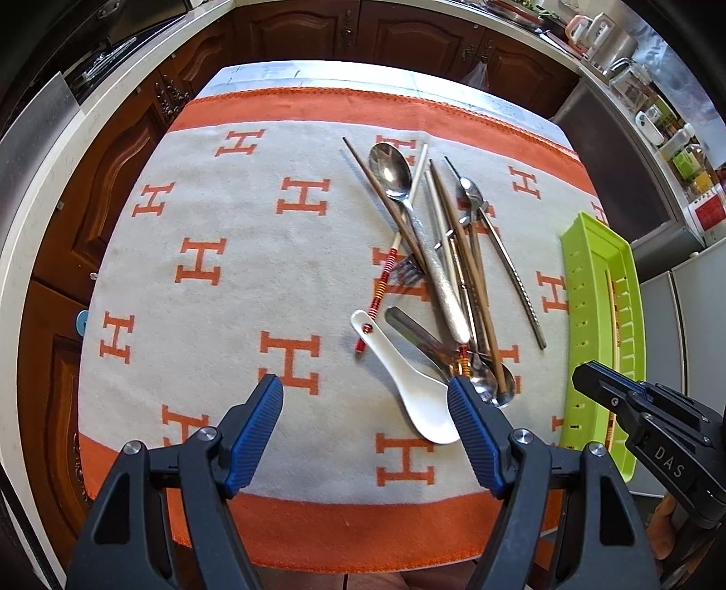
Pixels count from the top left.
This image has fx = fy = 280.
Is the spot at pixel [443, 249] in front of the spot at pixel [396, 119], as seen from the camera? Return a boolean. True
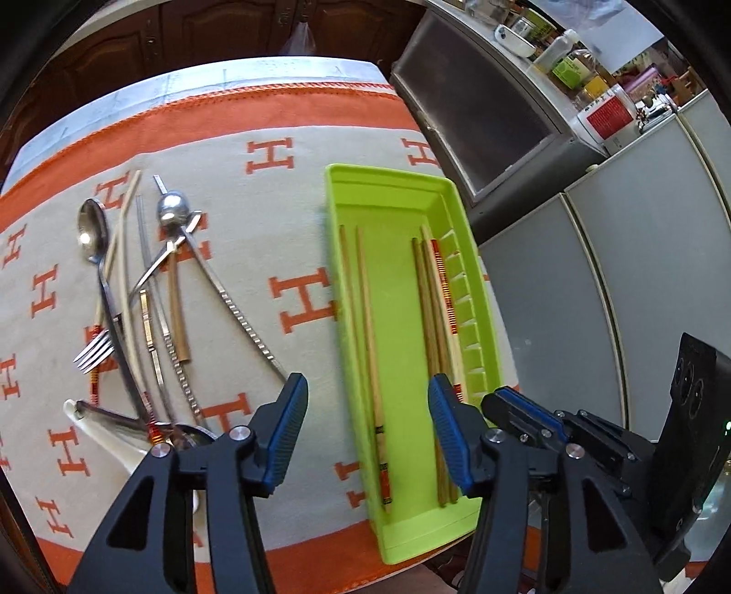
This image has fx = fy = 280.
Is the spot at pixel [226, 167] in front of the spot at pixel [482, 439], as seen from the camera? Return a boolean. False
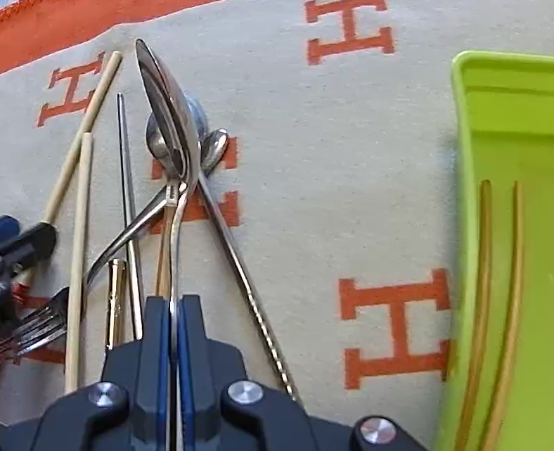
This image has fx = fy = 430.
Is the spot at pixel [439, 41] in front of the spot at pixel [460, 302], as seen from the camera? Return a boolean. False
